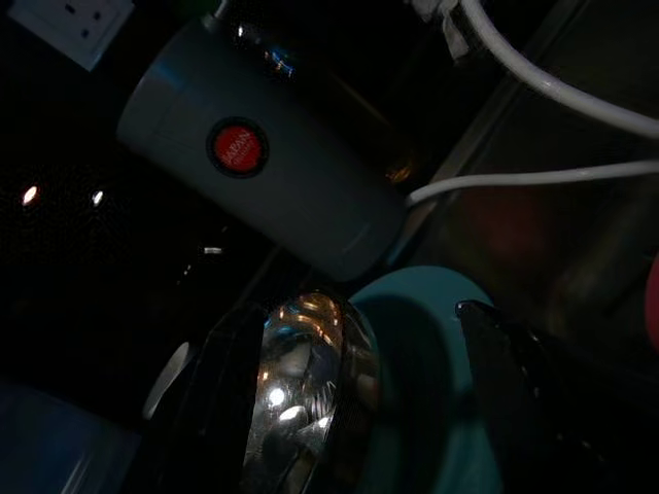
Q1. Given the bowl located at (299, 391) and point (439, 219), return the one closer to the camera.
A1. the bowl located at (299, 391)

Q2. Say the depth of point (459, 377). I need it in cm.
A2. approx. 20.4cm

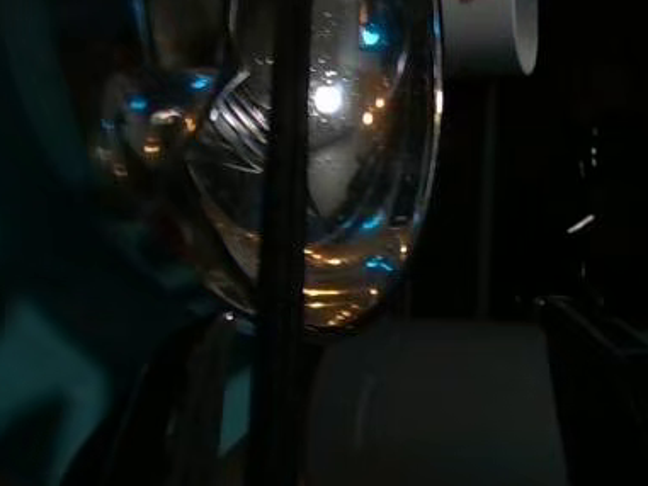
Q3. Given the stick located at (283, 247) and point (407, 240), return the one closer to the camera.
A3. the stick located at (283, 247)

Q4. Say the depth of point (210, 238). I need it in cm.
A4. approx. 12.5cm

